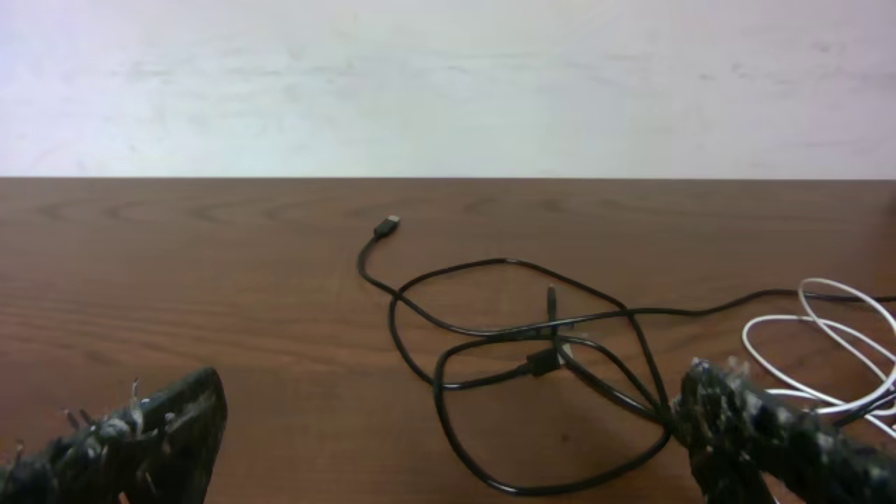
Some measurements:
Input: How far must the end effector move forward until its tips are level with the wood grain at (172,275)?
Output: 30.8 cm
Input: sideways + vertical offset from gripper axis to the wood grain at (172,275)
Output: left: 26.0 cm, then down: 12.9 cm
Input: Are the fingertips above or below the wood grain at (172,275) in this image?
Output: below
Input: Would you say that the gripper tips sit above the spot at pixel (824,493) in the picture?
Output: yes
